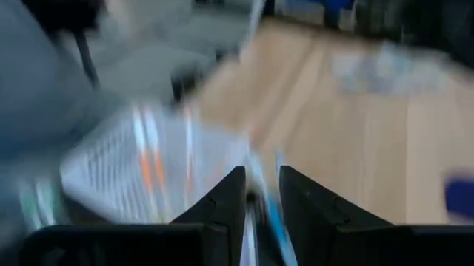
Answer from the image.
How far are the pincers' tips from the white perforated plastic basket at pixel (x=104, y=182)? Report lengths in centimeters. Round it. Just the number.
32

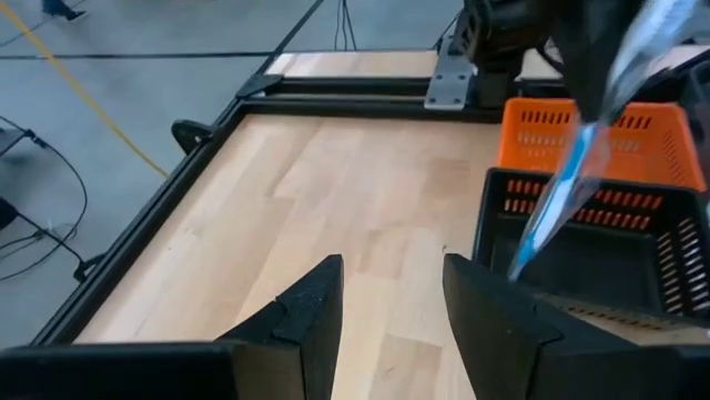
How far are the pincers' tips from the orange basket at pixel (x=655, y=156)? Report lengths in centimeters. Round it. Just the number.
36

